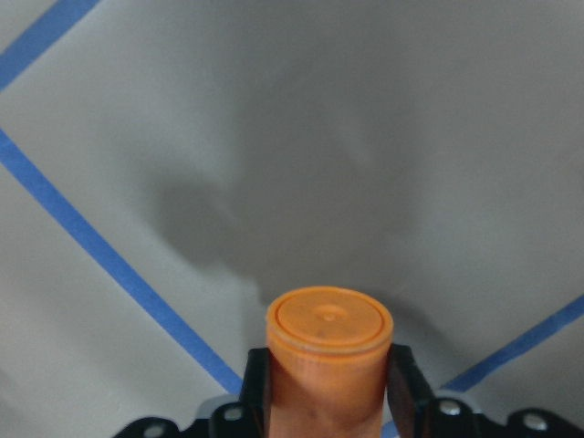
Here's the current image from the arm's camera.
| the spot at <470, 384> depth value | 21 cm |
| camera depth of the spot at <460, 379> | 21 cm |
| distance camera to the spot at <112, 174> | 18 cm |
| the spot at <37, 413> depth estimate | 21 cm |
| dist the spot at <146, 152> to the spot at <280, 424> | 12 cm |
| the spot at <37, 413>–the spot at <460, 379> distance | 21 cm |
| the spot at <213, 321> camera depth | 20 cm |
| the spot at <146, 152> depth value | 18 cm |
